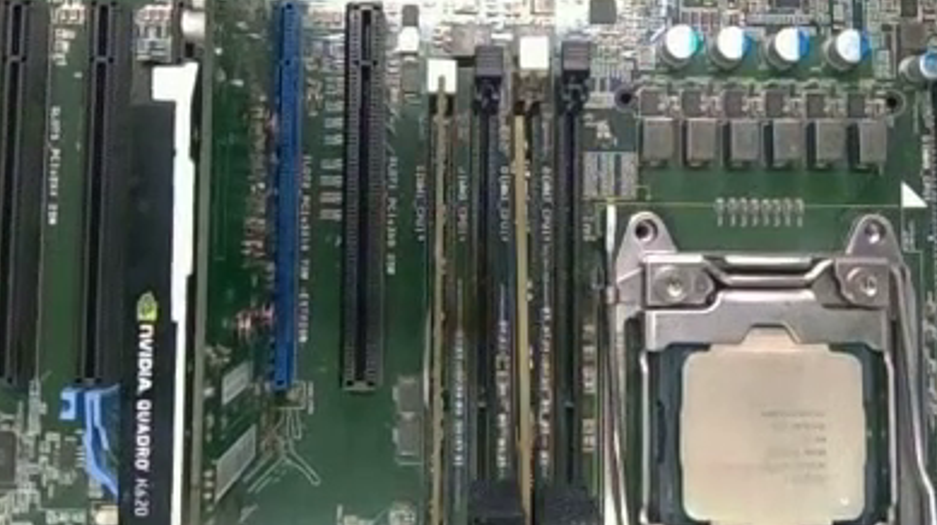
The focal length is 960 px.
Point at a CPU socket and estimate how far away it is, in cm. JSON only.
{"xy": [774, 417], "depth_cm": 22.0}
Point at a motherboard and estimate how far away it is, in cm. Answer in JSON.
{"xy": [458, 193], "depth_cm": 22.9}
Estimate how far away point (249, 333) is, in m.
0.188
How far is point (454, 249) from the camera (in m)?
0.228
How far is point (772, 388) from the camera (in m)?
0.221
